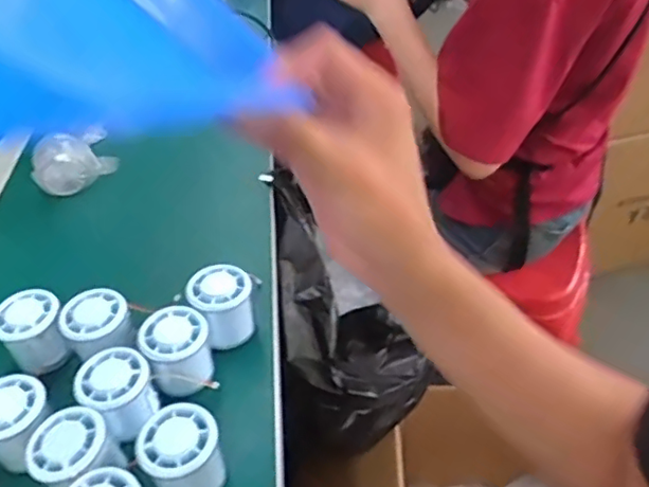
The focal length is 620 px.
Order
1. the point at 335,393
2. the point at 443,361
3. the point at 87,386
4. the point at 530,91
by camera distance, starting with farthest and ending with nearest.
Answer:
the point at 335,393 > the point at 530,91 > the point at 87,386 > the point at 443,361

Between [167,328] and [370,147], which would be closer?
[370,147]

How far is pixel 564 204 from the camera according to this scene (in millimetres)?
915

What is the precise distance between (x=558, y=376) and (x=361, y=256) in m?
0.15

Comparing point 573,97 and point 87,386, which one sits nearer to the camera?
point 87,386

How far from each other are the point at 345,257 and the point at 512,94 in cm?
38.9

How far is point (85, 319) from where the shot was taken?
53.4 cm

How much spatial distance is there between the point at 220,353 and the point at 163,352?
0.08 m

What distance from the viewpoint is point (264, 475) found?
1.571 feet

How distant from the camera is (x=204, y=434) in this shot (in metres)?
0.45

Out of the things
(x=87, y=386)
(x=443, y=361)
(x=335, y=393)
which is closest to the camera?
(x=443, y=361)

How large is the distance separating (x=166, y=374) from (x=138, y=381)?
0.03 metres

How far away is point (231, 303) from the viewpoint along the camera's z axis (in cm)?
53.5

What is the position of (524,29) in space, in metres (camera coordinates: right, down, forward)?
(0.200, -0.214, 0.617)

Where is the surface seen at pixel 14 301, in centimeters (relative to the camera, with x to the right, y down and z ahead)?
(-28.3, 5.3, 55.7)

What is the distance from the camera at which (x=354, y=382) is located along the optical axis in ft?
2.46

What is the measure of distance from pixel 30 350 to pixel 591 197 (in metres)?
0.81

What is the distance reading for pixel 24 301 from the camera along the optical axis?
0.56 meters

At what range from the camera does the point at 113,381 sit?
0.48 metres

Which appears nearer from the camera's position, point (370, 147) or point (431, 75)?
point (370, 147)

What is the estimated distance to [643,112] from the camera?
1.46 metres

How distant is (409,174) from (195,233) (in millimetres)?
443

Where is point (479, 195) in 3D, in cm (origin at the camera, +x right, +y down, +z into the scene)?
(21.9, -6.8, 87.6)
